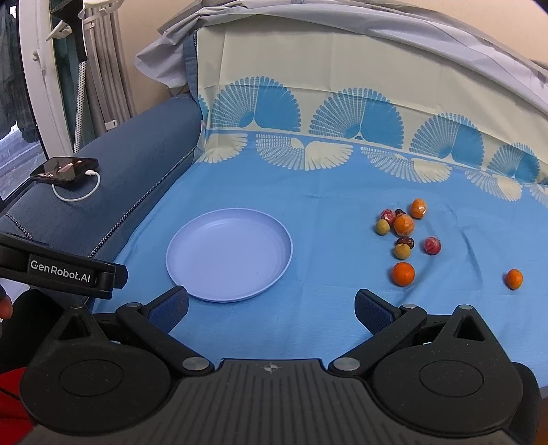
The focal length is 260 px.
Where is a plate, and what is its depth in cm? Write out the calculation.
Location: (274, 270)
Edge pixels: (165, 255), (292, 255)
Size in pixels = 292 - 165 = 127 px
Physical size ≈ 19.9 cm
Depth = focal length * physical size / size in pixels = 260 * 19.9 / 127 = 40.7 cm
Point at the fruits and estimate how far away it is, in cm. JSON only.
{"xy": [403, 226], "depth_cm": 41.1}
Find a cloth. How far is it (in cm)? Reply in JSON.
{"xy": [308, 212], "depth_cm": 49.3}
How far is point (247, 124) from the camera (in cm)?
70.2
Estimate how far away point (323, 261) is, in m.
0.396
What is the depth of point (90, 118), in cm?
72.7
